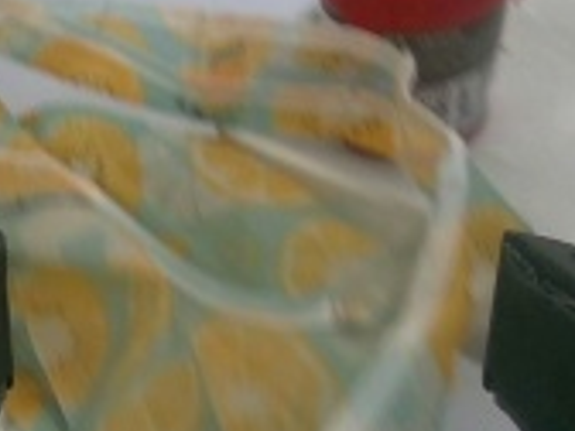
what's the real distance the spot at (545, 94) to the spot at (299, 200)
Use mm. Say it as you would aloud.
One hundred thirty-four millimetres
How far off is the spot at (5, 49) from the spot at (148, 196)? Use mm. Say it as you would aloud.
Seventy-eight millimetres
Please tell me the depth of the spot at (5, 49) as seen from the camera. Use mm. Say it as you would aloud.
Two hundred fifty-six millimetres
What is the distance between the camera and the spot at (148, 196)? Use mm. Say it as you would aloud.
Two hundred thirty-nine millimetres
Tell which is farther away: the spot at (231, 350) or the spot at (138, 83).
The spot at (138, 83)
Give me the depth of the spot at (299, 200). Use mm. Say it as you would aloud.
Two hundred forty millimetres
